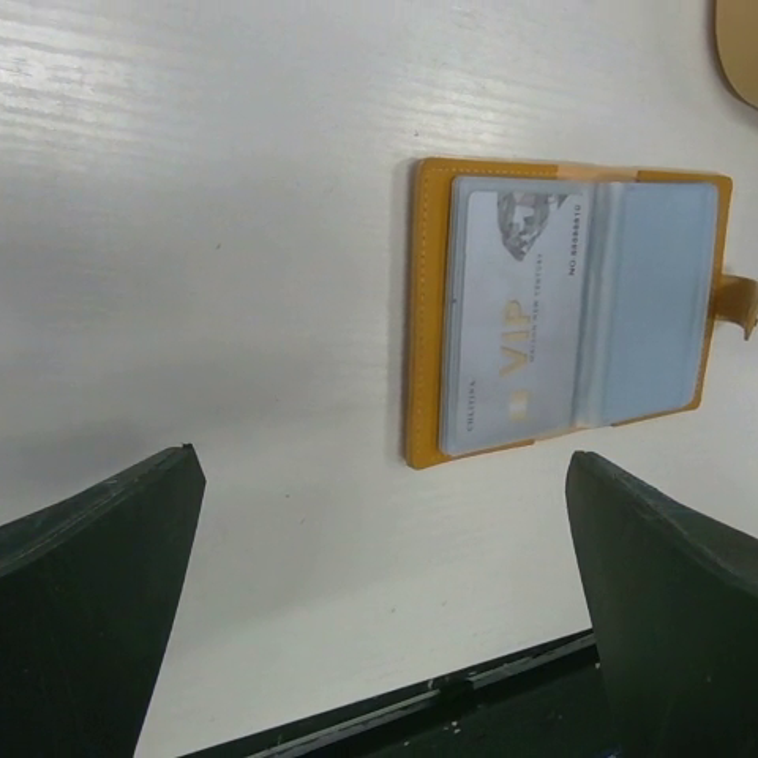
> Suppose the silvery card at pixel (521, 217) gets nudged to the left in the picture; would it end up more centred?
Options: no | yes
yes
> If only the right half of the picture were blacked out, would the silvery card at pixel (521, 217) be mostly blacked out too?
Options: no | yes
yes
